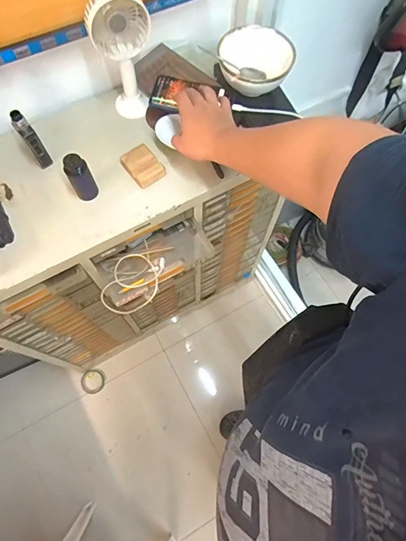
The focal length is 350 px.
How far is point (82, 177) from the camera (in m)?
0.637
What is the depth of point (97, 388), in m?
1.404
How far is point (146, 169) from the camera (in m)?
0.699
